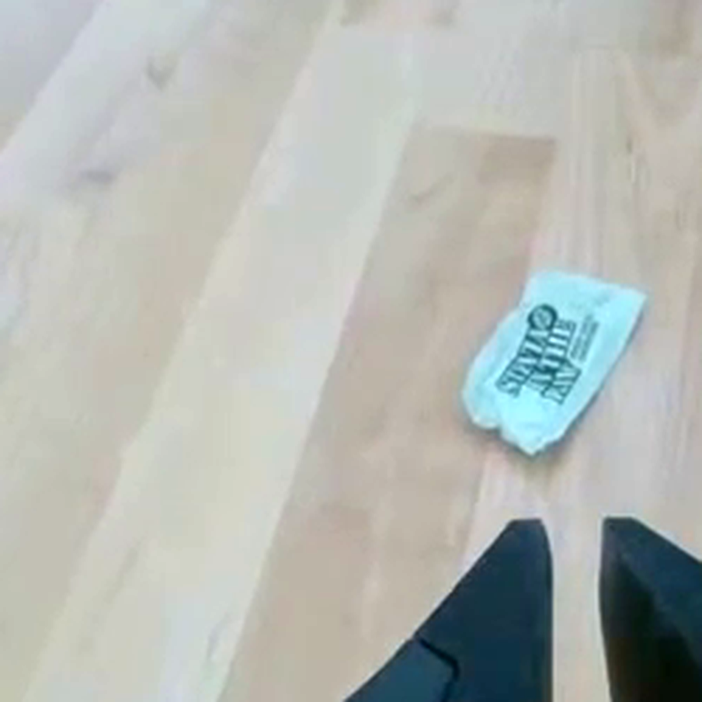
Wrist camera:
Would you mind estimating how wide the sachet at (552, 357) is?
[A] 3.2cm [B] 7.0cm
A
